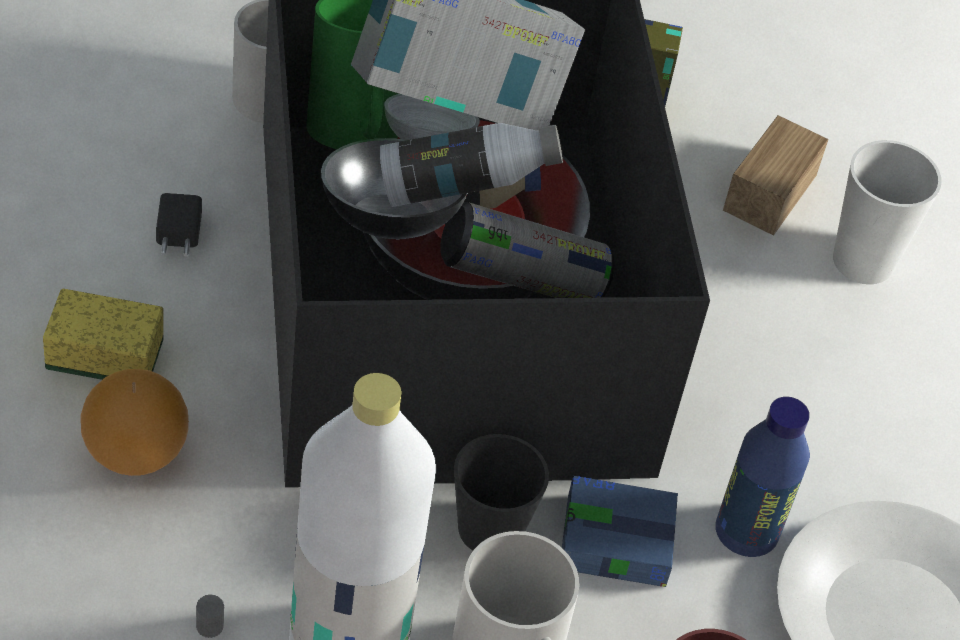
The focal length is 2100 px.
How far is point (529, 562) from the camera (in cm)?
153.3
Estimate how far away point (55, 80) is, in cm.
191.2
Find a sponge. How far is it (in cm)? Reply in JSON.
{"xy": [101, 335], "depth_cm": 167.5}
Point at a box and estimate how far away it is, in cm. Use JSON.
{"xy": [620, 530], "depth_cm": 162.3}
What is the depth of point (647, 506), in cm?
164.1
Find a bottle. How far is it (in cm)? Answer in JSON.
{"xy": [765, 480], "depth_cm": 158.0}
